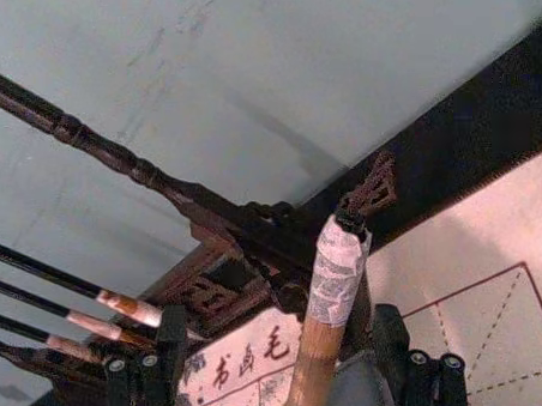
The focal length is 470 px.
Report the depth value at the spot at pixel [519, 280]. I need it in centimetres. Around 22.9 centimetres.
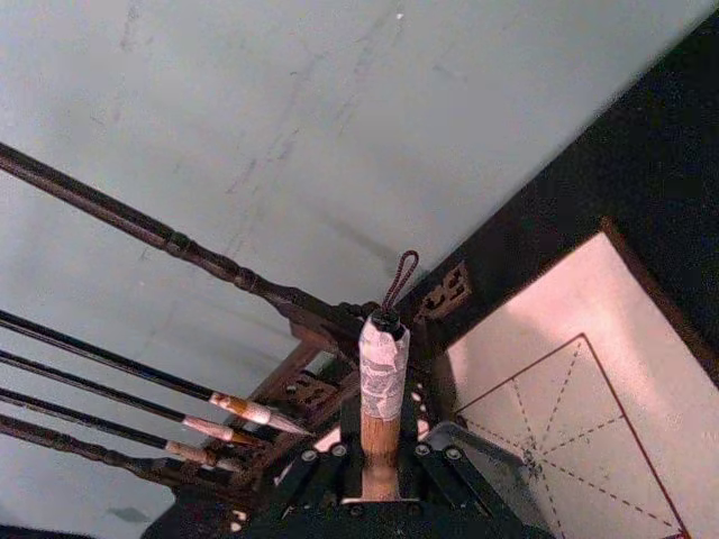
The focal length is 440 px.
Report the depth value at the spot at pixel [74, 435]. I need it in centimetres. Around 60.4 centimetres.
